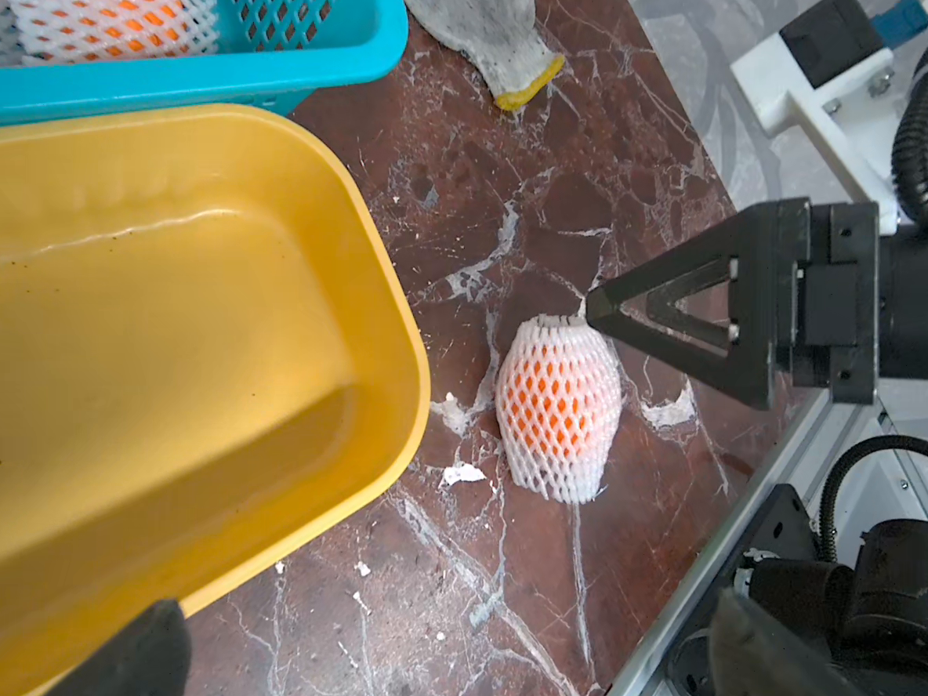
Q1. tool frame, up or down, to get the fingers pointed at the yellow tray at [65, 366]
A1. down

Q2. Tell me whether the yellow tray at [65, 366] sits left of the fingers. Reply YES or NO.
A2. YES

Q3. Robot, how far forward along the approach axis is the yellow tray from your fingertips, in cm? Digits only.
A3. 12.9

